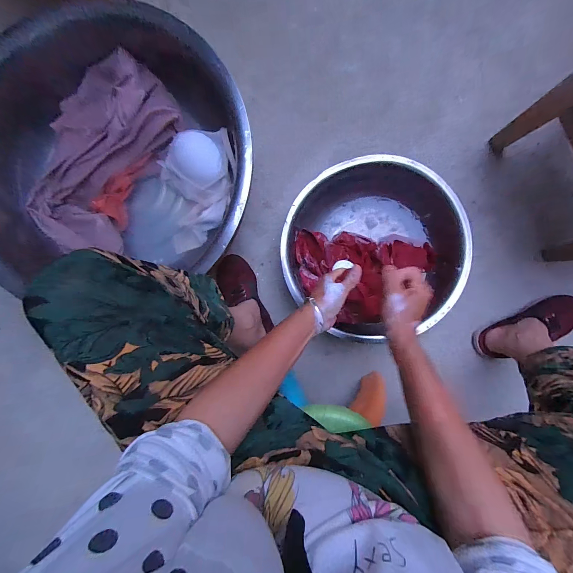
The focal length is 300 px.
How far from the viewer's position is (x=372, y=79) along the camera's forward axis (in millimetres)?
684

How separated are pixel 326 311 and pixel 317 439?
0.17m

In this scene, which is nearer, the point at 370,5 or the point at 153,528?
the point at 153,528

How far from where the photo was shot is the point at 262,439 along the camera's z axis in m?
0.33

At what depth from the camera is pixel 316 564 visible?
22.2 cm

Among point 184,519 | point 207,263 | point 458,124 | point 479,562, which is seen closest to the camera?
point 184,519

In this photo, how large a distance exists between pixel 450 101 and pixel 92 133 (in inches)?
31.08

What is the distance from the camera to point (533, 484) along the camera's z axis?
313 mm

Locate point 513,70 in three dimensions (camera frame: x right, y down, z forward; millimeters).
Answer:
(507, -481, 658)

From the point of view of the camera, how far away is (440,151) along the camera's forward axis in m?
0.66

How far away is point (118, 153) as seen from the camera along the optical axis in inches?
24.92

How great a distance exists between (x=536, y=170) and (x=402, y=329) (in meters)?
0.55

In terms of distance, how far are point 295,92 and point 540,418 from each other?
0.75m

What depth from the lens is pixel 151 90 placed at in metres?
0.61

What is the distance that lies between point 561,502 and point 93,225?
0.84 m

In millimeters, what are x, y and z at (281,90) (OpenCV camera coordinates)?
(-12, -449, 675)

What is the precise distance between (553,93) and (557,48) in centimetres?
30.7

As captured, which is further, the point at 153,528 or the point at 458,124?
the point at 458,124

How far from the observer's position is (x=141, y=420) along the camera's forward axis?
0.987ft

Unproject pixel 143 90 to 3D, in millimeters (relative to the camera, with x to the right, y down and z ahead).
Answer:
(-294, -403, 608)

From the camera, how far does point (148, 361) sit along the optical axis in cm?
30.0

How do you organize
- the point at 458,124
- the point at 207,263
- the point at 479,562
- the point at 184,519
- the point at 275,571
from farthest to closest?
the point at 458,124 > the point at 207,263 > the point at 479,562 > the point at 184,519 > the point at 275,571

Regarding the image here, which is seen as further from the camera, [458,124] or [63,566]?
[458,124]
